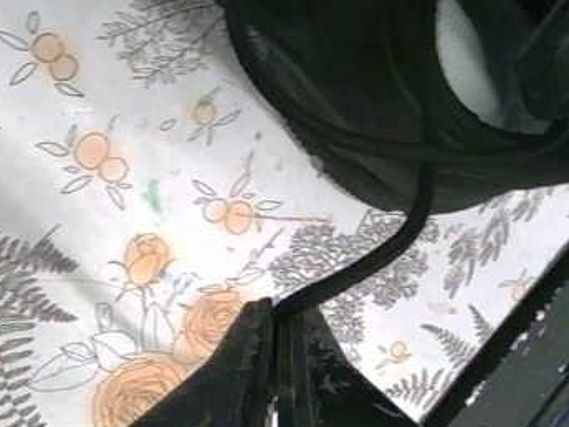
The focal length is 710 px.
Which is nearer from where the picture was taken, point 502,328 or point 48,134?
point 48,134

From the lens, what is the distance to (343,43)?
0.191 metres

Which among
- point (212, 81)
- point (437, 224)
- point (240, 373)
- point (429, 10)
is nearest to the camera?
point (240, 373)

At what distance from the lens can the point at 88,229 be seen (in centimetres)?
25.2

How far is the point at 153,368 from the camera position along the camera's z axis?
0.272 meters

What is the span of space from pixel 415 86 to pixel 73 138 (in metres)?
0.120

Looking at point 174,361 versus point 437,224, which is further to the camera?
point 437,224

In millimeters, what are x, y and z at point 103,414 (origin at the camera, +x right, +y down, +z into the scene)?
(-68, 75, 266)

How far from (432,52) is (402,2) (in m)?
0.017

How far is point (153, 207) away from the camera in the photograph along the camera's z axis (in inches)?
10.29

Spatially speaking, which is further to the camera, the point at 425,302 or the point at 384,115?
the point at 425,302

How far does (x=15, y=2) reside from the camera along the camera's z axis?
0.230 metres

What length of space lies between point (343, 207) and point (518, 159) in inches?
3.83

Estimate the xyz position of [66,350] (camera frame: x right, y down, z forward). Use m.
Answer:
(-0.078, 0.049, 0.256)

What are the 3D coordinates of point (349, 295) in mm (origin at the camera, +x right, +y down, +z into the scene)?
(28, 35, 305)

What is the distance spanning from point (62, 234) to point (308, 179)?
98 mm

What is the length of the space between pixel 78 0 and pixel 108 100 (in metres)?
0.034

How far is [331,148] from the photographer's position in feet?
0.896

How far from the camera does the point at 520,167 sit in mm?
217

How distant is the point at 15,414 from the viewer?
0.252m

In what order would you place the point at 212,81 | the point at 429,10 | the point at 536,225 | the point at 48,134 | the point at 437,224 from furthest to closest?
the point at 536,225 > the point at 437,224 > the point at 212,81 > the point at 48,134 > the point at 429,10

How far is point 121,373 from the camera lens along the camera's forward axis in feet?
0.875

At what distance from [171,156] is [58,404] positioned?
9.9 cm
